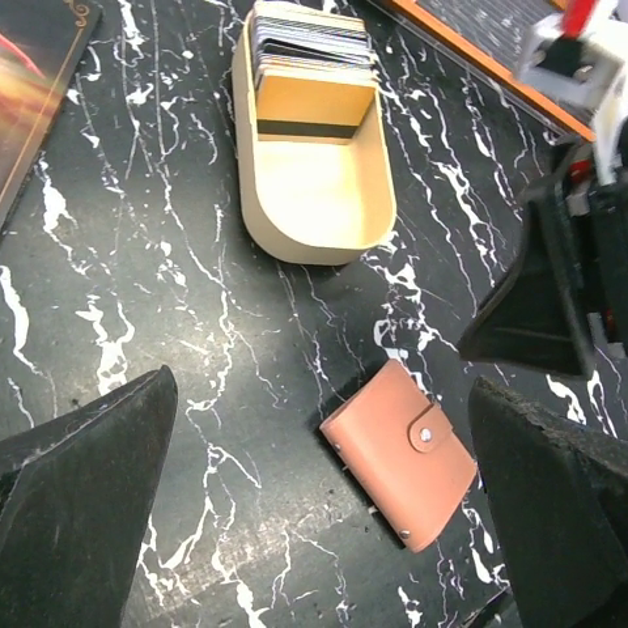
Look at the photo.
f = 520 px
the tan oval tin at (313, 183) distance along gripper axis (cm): 24.0
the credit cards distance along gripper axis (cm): 27.1
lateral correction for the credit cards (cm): 0.8 left
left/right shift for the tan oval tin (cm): 0.9 left
